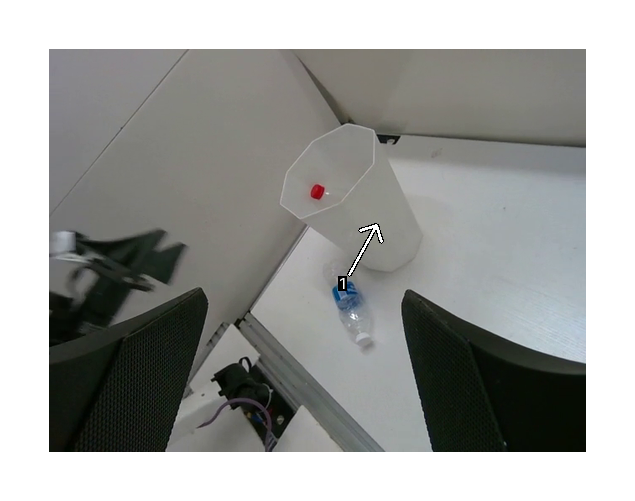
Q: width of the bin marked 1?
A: 7.3 in
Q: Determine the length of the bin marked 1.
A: 12.8 in
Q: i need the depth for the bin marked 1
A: 24.6 in
